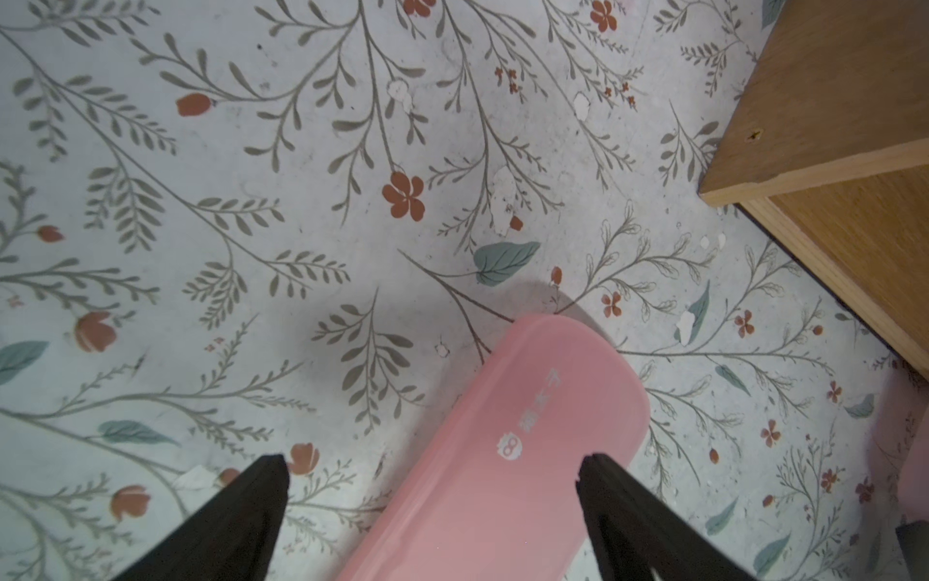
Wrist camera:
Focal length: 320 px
forward distance from fingertips along the gripper's pointing direction to the pink case seen at x=482, y=517 (m):
0.010
the pink case seen at x=482, y=517 lateral offset from jaws (m; positive means right):
+0.015
Image up/down needed from the gripper axis for the pink case seen at x=482, y=517:
down
